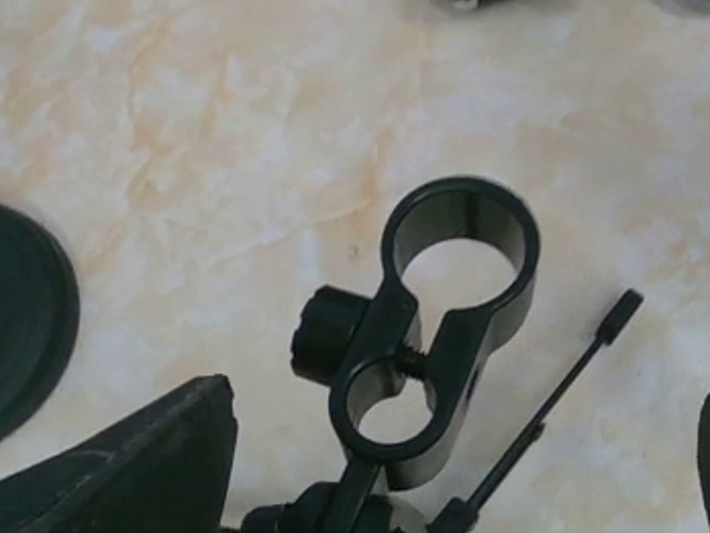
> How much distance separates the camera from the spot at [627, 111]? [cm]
about 36.2 centimetres
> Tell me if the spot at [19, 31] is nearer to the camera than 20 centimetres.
no
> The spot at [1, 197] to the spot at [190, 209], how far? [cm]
about 8.5 centimetres
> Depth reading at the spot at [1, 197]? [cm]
about 39.8 centimetres
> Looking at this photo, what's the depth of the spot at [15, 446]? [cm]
about 35.8 centimetres
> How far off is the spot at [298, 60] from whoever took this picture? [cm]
about 39.7 centimetres
